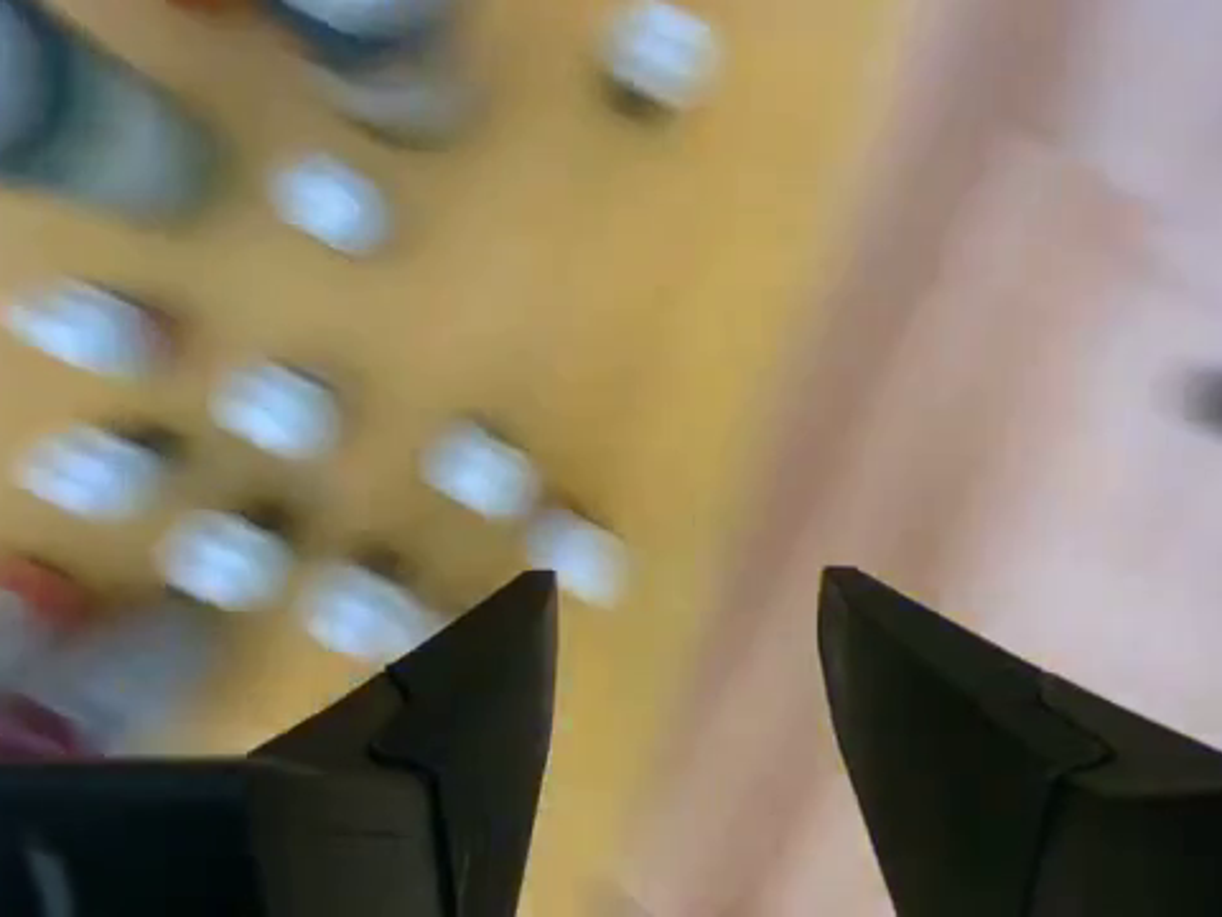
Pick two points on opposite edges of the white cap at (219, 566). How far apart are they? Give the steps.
Physical size: about 2.1 cm
Edge pixels: (202, 602), (243, 520)
Size in the image = sqrt((243 - 202)^2 + (602 - 520)^2) = 92 px
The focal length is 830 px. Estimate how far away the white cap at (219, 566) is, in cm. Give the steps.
Distance = focal length * physical size / size in the image = 830 * 2.1 / 92 = 18.9 cm
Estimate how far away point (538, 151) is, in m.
0.214
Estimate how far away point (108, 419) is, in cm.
21.1
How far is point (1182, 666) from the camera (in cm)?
26.7
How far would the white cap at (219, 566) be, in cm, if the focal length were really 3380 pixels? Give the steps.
Distance = focal length * physical size / size in the image = 3380 * 2.1 / 92 = 77.2 cm
